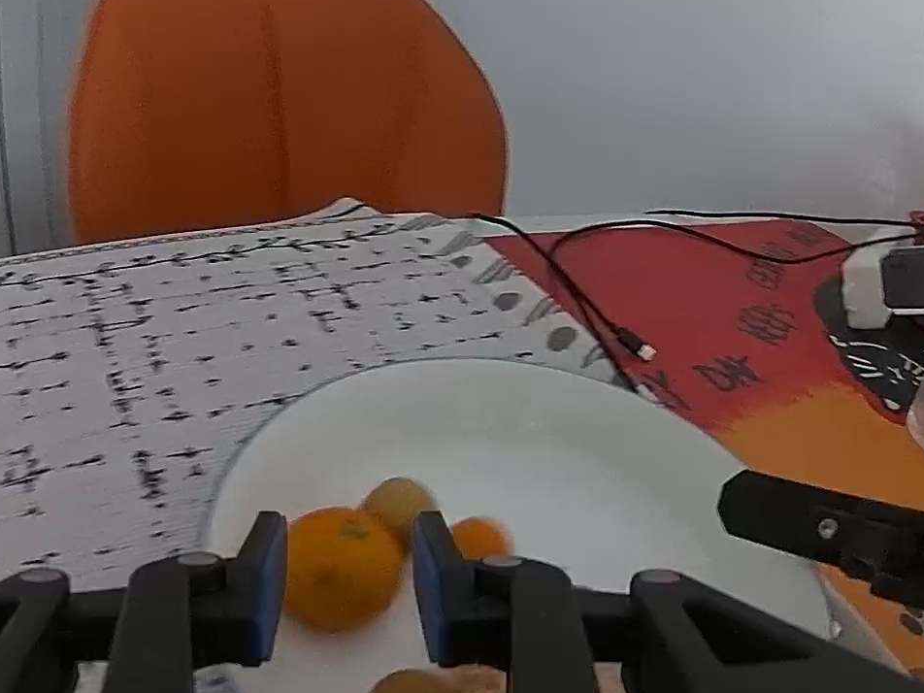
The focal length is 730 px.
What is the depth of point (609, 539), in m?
0.26
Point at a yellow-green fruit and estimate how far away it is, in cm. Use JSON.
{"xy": [395, 500], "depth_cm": 23.8}
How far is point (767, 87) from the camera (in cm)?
72.4
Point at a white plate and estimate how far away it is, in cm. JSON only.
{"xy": [600, 482], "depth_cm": 27.5}
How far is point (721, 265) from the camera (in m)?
0.53
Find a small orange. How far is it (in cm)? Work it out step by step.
Pixel: (346, 561)
Edge pixels: (341, 630), (348, 509)
Apparent span = sqrt((348 - 341)**2 + (630 - 509)**2) = 121 px
Real span ~ 3.7 cm
Depth = focal length * real span / apparent span = 730 * 3.7 / 121 = 22.3 cm
